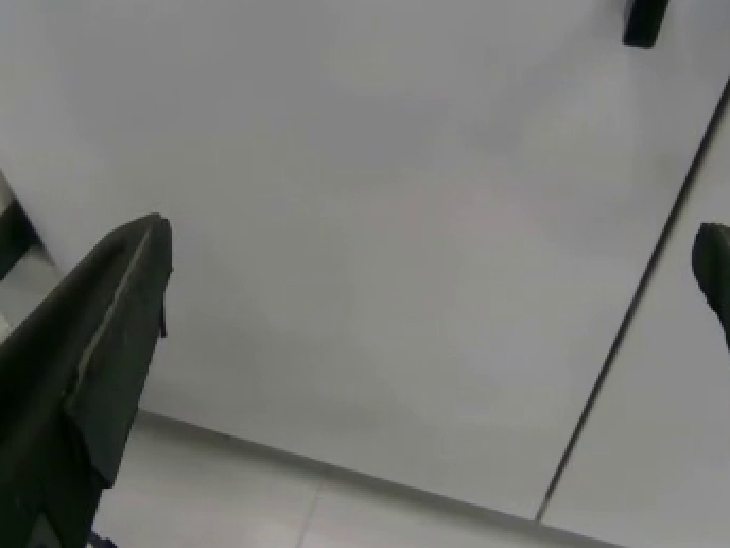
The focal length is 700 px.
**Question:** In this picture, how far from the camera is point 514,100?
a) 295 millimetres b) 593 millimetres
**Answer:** a

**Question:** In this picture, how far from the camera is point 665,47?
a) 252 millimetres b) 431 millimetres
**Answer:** a

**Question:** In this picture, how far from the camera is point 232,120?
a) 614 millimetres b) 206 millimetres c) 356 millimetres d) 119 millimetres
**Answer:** c

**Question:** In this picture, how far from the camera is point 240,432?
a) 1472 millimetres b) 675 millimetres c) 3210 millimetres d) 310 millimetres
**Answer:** b

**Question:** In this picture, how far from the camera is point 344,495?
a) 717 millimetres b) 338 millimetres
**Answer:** a

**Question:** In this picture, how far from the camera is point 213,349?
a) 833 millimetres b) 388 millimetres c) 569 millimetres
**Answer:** c

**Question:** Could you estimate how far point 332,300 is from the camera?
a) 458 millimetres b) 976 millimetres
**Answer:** a

